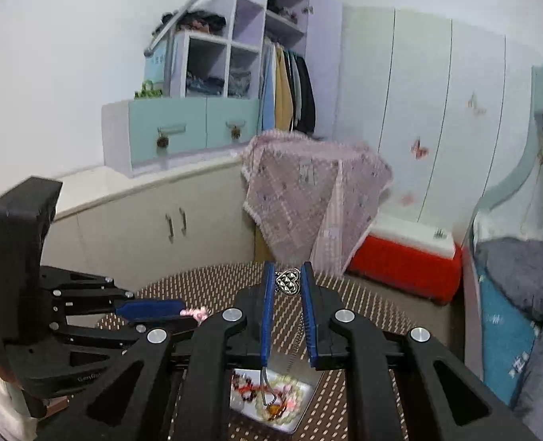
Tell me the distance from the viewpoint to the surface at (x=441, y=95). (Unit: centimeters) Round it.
109
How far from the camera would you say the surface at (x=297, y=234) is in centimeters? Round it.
115
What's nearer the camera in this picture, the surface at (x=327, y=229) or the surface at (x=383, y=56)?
surface at (x=327, y=229)
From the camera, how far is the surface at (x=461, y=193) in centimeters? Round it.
123
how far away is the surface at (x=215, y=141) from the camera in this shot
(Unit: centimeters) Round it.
108
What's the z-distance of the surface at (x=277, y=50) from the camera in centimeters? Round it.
112
